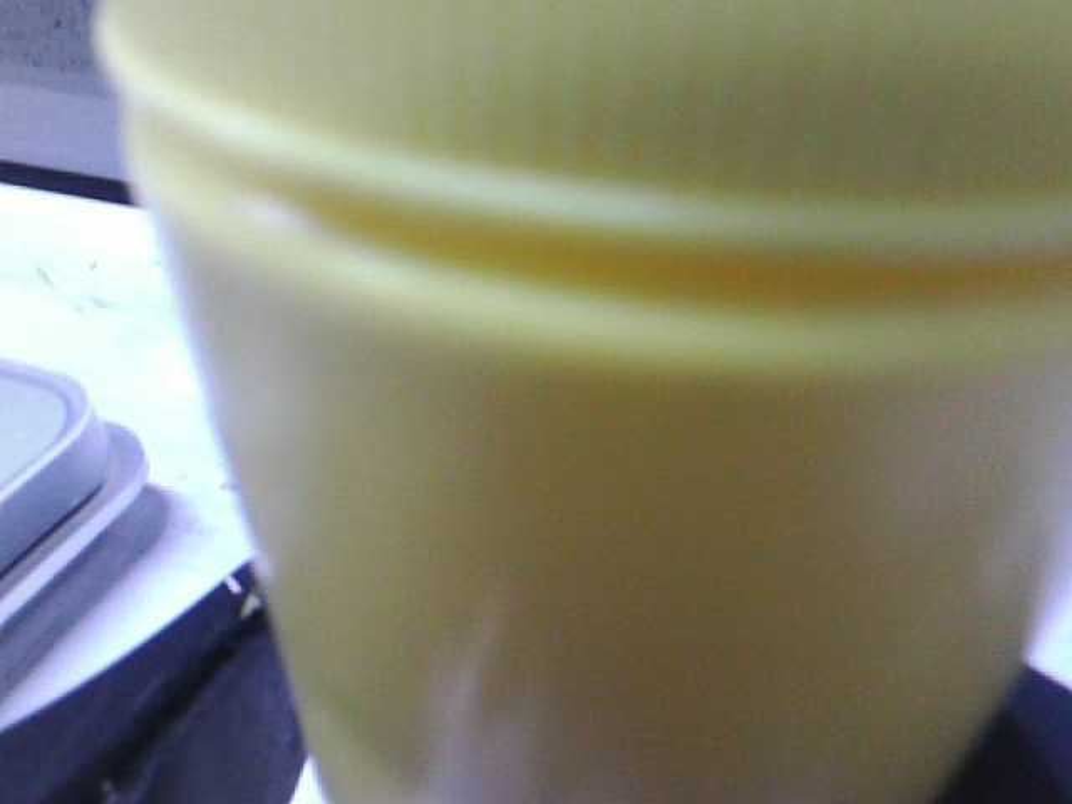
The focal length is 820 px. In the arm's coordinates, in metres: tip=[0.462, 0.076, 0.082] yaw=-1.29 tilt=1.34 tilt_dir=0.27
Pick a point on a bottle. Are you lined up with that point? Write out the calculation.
Bottle: pixel (637, 505)
Going straight down, the gripper lands at: (552, 608)
Offset right in the picture ≈ 0.007 m
Offset up in the picture ≈ -0.015 m (measured parallel to the ground, though from here the point appears above the landing spot)
Picture right, in the arm's axes = (cos(yaw), sin(yaw)) = (cos(-1.29), sin(-1.29)) = (0.277, -0.961)
Picture up, in the arm's axes = (-sin(yaw), cos(yaw)) = (0.961, 0.277)
Move = offset right × picture right + offset up × picture up = 0.007 × (0.277, -0.961) + (-0.015) × (0.961, 0.277) = (-0.012, -0.011) m
Goal = tip + move = (0.462, 0.076) + (-0.012, -0.011) = (0.450, 0.065) m
Distance to move = √((-0.012)² + (-0.011)²) = 0.016 m
Lined up (within 0.02 m)? 0.016 < 0.02, so yes
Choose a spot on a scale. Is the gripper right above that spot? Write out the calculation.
Scale: pixel (59, 486)
Going straight down, the gripper lands at: (552, 608)
Offset right in the picture ≈ -0.105 m
Offset up in the picture ≈ 0.057 m
Picture right, in the arm's axes = (cos(yaw), sin(yaw)) = (cos(-1.29), sin(-1.29)) = (0.277, -0.961)
Picture up, in the arm's axes = (-sin(yaw), cos(yaw)) = (0.961, 0.277)
Move = offset right × picture right + offset up × picture up = -0.105 × (0.277, -0.961) + 0.057 × (0.961, 0.277) = (0.026, 0.117) m
Goal = tip + move = (0.462, 0.076) + (0.026, 0.117) = (0.488, 0.193) m
Distance to move = √(0.026² + 0.117²) = 0.120 m
Lined up (within 0.02 m)? 0.120 ≥ 0.02, so no
